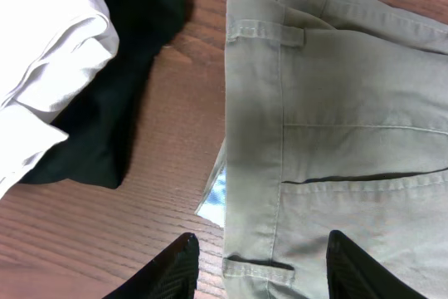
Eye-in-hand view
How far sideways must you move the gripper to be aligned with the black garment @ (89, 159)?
left 109 mm

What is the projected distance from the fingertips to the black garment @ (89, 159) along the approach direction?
about 85 mm

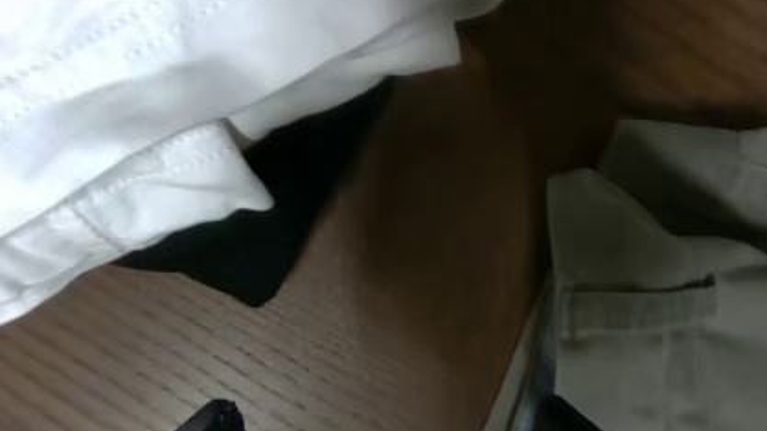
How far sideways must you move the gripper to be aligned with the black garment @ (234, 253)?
left 39 mm

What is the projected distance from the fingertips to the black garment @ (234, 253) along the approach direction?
about 79 mm

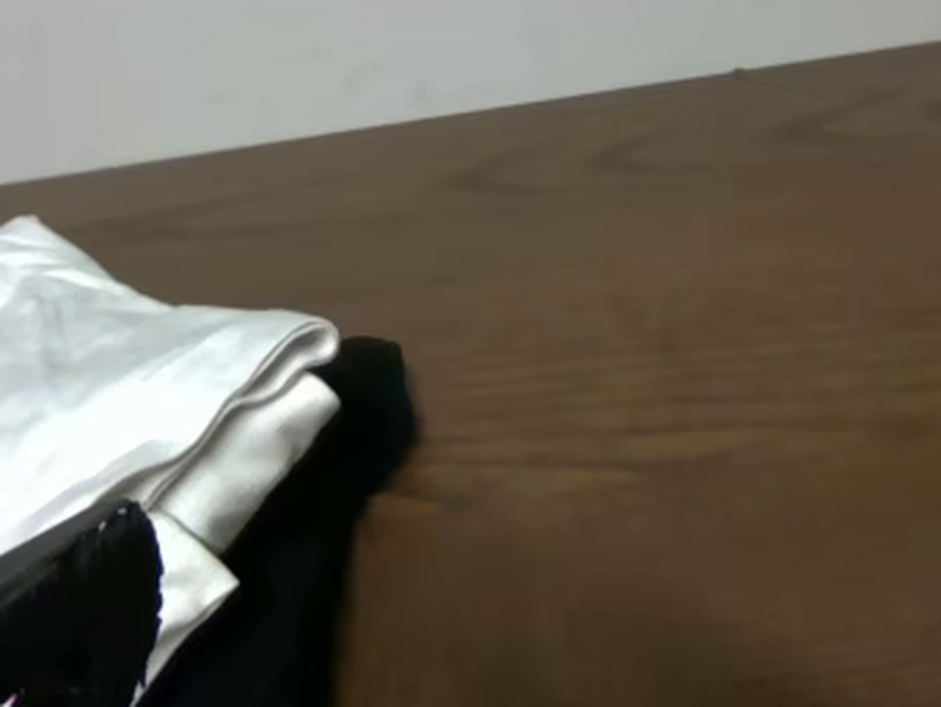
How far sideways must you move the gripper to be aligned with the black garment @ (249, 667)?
left 82 mm

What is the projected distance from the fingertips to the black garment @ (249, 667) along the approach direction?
about 86 mm

